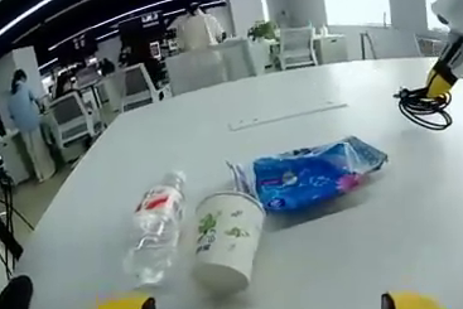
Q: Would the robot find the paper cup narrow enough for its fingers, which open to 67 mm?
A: Yes.
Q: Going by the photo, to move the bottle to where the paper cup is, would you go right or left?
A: Right.
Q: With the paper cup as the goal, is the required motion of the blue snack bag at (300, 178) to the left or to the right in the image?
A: Left.
